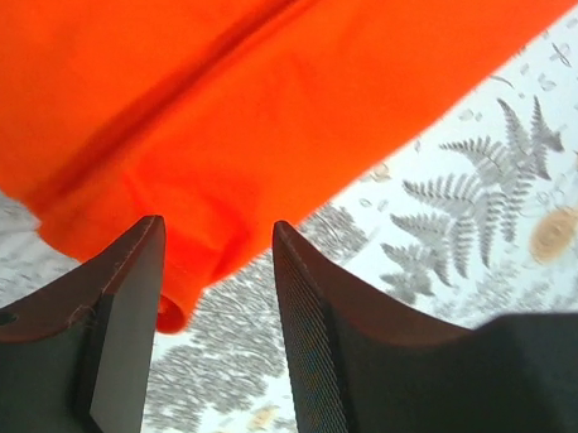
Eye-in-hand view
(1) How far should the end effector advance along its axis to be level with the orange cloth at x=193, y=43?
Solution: 82 millimetres.
